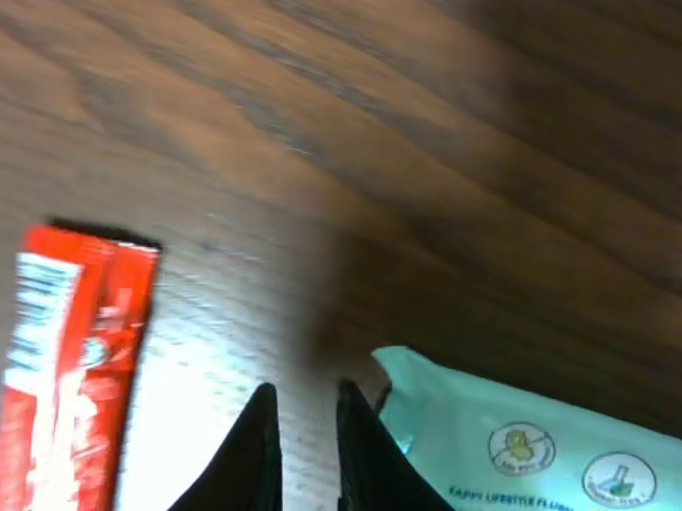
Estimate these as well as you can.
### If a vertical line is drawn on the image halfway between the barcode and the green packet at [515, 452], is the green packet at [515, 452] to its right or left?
Right

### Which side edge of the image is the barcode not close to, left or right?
Right

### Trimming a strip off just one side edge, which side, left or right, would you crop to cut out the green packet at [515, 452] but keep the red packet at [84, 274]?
Right

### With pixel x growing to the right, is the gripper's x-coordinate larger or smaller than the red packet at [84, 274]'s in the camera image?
Larger

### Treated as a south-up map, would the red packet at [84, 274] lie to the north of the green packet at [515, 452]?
No

